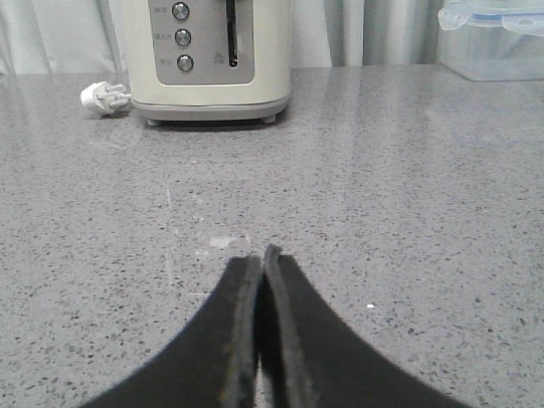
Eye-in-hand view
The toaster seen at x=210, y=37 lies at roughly 39.8 cm from the camera.
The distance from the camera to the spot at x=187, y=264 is 26.2 cm.
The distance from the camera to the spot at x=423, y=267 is 25.7 cm.
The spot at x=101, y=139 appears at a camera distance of 42.9 cm.
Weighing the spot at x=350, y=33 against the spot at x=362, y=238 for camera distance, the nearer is the spot at x=362, y=238.
